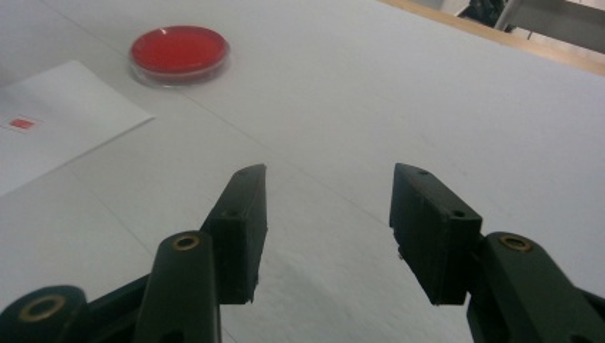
Operator: Depth reading at the spot at pixel x=64, y=157?
A) 10.0 cm
B) 18.3 cm
Robot: B) 18.3 cm
Operator: How far back from the lens is the spot at pixel x=585, y=202?
A) 64.8 cm
B) 10.3 cm
C) 19.0 cm
D) 35.1 cm
Robot: C) 19.0 cm
Operator: Give me the depth of the spot at pixel x=256, y=300.
A) 38.3 cm
B) 8.1 cm
C) 22.9 cm
D) 13.6 cm
Robot: D) 13.6 cm
Operator: Answer this for the image: the spot at pixel x=522, y=260 closer to the camera than the spot at pixel x=410, y=159?
A) No
B) Yes
Robot: B) Yes
Operator: the depth at the spot at pixel x=191, y=150?
A) 12.6 cm
B) 8.1 cm
C) 19.5 cm
D) 5.2 cm
Robot: C) 19.5 cm
Operator: Give me the depth of the spot at pixel x=320, y=139.
A) 14.6 cm
B) 21.2 cm
Robot: B) 21.2 cm
Operator: how far apart the spot at pixel x=522, y=260 and the spot at pixel x=410, y=159
A) 28.4 cm
B) 14.8 cm
Robot: B) 14.8 cm
Operator: The spot at pixel x=64, y=157 is how far from the spot at pixel x=585, y=202?
A) 14.0 cm
B) 47.9 cm
C) 31.8 cm
D) 21.1 cm
Robot: C) 31.8 cm
